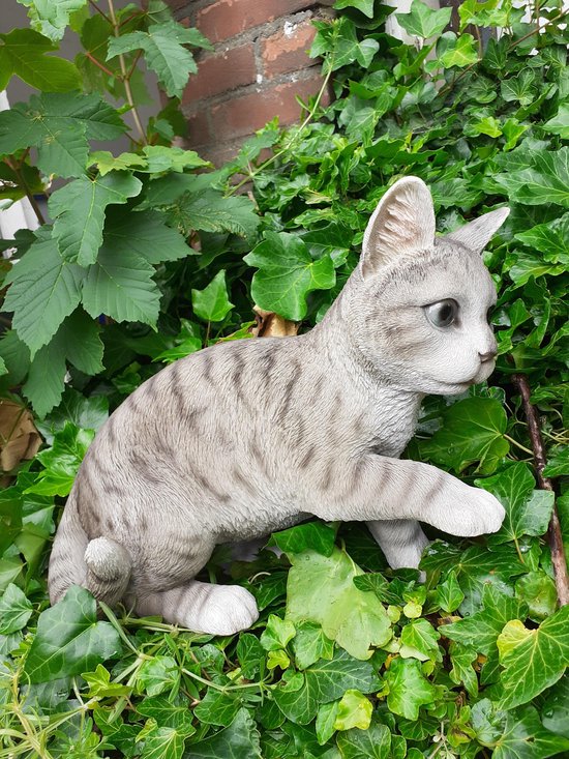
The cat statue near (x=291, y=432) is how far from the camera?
512 millimetres

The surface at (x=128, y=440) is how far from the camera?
542 millimetres

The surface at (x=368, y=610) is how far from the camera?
514 millimetres

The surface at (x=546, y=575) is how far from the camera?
496 millimetres

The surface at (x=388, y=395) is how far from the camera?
500 millimetres

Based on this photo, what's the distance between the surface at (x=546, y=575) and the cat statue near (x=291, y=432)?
174 millimetres

